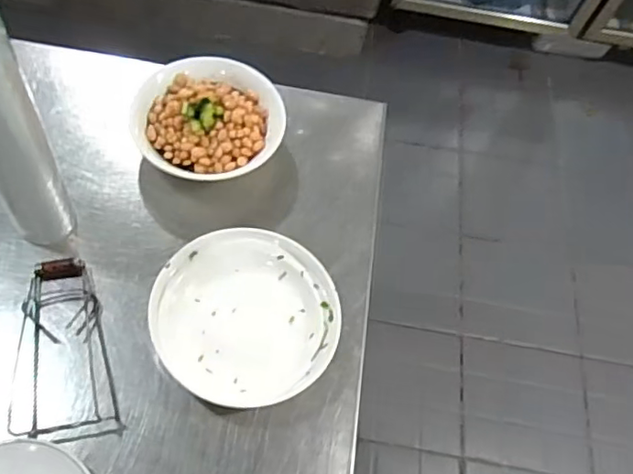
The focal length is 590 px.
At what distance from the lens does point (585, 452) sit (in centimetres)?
145.3

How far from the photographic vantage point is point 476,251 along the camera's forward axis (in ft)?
5.613

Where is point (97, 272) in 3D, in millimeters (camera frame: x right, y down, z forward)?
(-248, 40, 645)

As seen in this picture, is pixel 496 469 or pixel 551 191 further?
pixel 551 191

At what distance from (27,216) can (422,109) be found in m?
1.483

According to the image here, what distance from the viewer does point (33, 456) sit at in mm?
525

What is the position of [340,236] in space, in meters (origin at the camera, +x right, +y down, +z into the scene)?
(0.026, 0.000, 0.715)

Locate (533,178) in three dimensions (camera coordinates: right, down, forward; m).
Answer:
(0.623, -0.169, 1.820)

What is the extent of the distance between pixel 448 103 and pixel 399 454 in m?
1.080

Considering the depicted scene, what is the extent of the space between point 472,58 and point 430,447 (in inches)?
47.26

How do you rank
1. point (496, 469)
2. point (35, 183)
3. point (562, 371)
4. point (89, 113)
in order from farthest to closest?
point (562, 371)
point (496, 469)
point (89, 113)
point (35, 183)

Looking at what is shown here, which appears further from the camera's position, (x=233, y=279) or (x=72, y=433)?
(x=233, y=279)

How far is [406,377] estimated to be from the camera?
1.465 metres

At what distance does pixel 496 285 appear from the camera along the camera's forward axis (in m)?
1.647

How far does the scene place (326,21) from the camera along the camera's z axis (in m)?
1.841

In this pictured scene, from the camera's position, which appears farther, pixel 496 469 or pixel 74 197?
pixel 496 469

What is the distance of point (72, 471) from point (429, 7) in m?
1.799

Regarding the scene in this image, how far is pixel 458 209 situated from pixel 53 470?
1461 millimetres

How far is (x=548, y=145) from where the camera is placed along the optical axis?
1879 mm

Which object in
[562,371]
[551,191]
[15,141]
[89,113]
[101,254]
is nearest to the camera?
[15,141]

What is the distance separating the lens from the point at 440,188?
182.2 centimetres

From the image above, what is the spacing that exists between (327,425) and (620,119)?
183.4 cm

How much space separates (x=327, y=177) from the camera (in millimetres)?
761
